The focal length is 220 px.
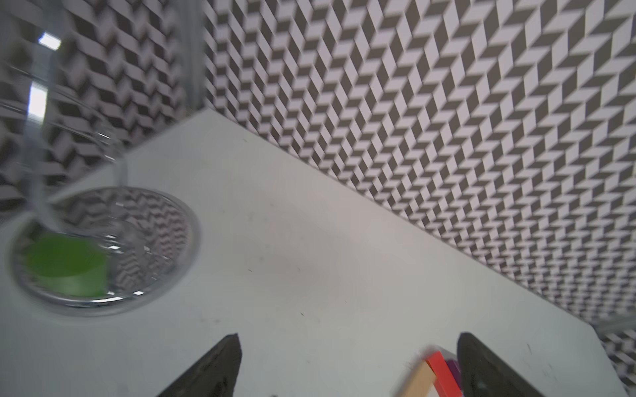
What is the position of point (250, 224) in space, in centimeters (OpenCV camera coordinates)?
(-12.1, 2.9, 35.0)

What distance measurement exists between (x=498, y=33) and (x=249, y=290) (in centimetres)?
47.7

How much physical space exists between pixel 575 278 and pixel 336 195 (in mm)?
613

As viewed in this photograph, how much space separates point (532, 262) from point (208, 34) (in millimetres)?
850

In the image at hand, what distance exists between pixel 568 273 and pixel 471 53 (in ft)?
1.824

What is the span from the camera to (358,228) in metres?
0.456

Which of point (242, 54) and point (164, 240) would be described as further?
point (242, 54)

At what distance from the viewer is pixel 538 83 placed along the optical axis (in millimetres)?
334

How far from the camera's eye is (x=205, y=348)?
0.792 ft

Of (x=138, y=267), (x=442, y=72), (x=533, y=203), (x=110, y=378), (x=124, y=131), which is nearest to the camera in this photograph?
(x=110, y=378)

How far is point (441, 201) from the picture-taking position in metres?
0.502

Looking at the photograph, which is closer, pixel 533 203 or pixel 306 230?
pixel 306 230

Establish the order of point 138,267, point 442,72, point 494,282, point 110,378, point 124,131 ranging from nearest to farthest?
1. point 110,378
2. point 138,267
3. point 442,72
4. point 124,131
5. point 494,282

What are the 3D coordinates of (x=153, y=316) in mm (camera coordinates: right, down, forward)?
(-185, 111, 236)

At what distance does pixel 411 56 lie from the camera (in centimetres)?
35.4

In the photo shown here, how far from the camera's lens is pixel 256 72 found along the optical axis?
431 millimetres

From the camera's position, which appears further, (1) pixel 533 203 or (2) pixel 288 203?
(1) pixel 533 203

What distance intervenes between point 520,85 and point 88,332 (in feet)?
2.014

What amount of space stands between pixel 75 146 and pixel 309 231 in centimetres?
39.3

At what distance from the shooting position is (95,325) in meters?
0.217

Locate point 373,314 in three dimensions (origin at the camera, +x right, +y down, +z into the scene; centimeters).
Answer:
(7.3, 16.2, 35.2)

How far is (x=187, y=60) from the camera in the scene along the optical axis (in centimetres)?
44.9

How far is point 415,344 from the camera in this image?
35.4cm
